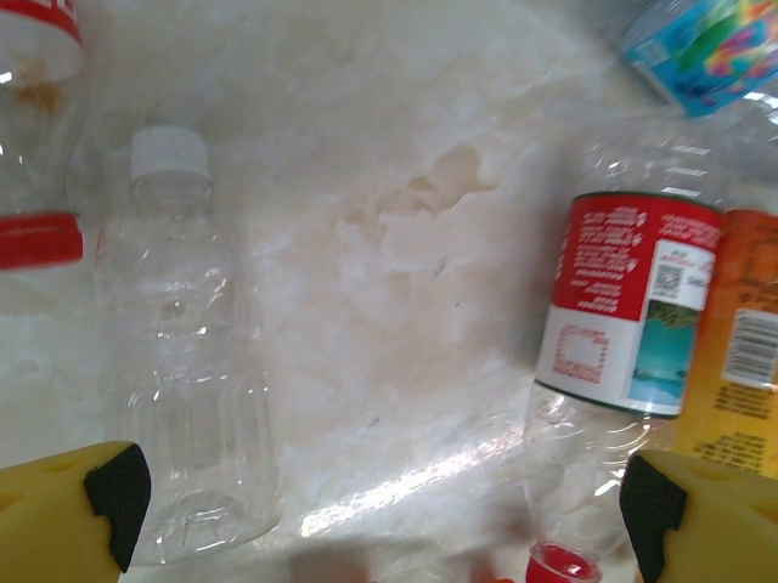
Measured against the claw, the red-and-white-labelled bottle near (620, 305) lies right.
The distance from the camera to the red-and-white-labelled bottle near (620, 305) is 19.7 cm.
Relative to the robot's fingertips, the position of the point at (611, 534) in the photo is lower.
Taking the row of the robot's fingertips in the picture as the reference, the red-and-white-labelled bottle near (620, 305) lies above it.
